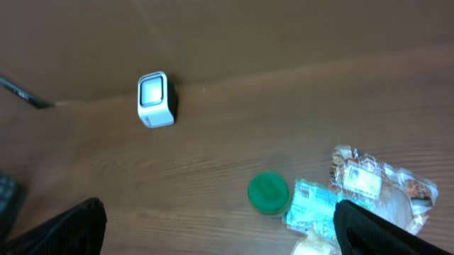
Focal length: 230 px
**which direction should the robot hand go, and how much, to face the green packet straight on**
Move 13 cm to the right and 20 cm down to align with the green packet.

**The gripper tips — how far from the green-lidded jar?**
It's 29 cm.

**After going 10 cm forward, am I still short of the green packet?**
Yes

